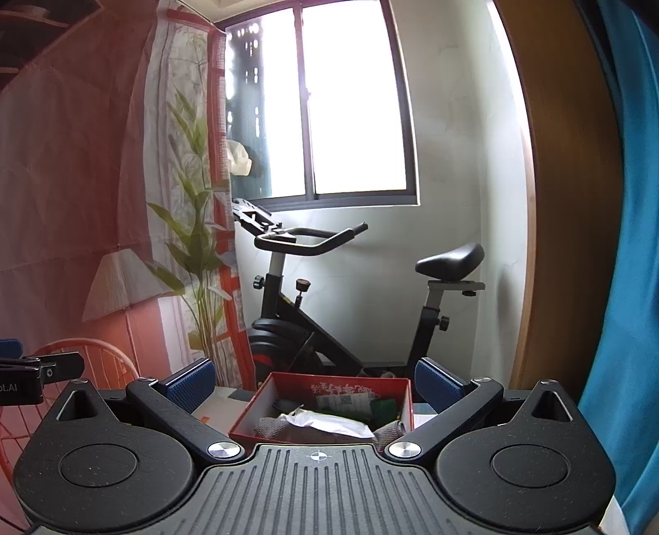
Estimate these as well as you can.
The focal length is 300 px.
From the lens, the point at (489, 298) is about 104.4 cm away.
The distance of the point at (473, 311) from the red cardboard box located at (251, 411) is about 108.2 cm.
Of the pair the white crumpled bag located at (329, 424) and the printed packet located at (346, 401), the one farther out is the printed packet.
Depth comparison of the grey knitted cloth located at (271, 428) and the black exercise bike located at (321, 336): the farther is the black exercise bike.
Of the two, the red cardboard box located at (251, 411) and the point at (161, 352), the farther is the point at (161, 352).
